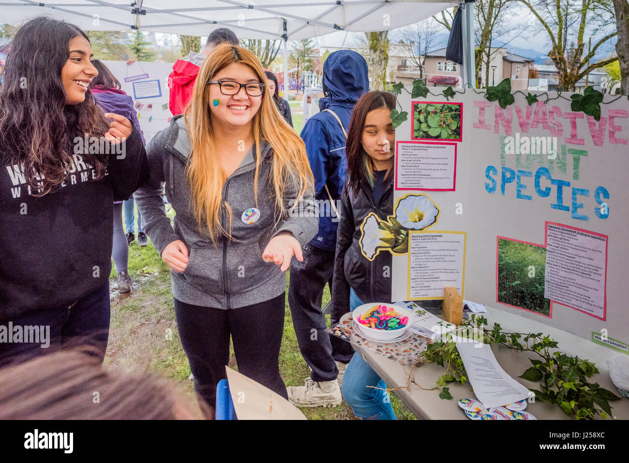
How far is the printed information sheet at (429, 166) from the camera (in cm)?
118.3
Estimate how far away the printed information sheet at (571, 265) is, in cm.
98.2
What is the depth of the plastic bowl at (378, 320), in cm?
106.2
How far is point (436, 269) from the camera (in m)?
1.218
